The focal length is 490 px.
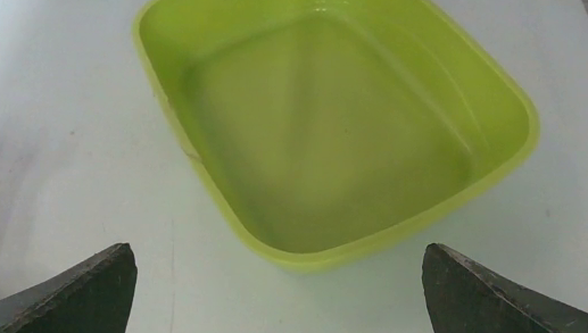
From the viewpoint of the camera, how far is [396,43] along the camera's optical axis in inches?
21.50

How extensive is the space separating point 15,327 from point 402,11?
0.511 m

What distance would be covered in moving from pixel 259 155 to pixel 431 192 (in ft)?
0.551

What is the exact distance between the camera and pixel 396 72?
21.43 inches

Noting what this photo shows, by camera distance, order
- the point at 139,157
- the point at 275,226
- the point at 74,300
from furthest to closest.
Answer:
1. the point at 139,157
2. the point at 275,226
3. the point at 74,300

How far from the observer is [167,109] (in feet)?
1.389

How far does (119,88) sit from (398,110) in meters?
0.309

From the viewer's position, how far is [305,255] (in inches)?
13.34

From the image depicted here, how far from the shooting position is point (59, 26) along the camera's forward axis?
0.621 metres

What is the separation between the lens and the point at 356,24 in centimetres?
58.3

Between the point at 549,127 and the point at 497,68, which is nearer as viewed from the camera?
the point at 497,68

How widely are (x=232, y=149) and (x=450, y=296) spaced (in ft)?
1.262

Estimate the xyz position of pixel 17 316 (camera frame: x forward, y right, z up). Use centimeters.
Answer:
(8.6, -5.1, -2.7)

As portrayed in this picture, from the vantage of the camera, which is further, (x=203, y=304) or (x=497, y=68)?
(x=497, y=68)

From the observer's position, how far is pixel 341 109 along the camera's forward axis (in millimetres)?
521

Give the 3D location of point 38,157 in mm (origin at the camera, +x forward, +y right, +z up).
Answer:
(498, -265, 9)

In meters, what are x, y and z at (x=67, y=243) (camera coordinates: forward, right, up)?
(0.439, -0.208, -0.071)

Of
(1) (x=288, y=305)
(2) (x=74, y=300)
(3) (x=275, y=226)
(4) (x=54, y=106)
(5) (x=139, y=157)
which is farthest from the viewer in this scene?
(4) (x=54, y=106)

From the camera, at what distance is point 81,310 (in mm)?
105

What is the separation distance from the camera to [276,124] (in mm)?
511

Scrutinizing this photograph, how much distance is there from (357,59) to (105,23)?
1.051ft

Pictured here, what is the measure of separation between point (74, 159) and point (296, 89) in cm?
24.4

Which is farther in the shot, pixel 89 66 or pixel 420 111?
pixel 89 66
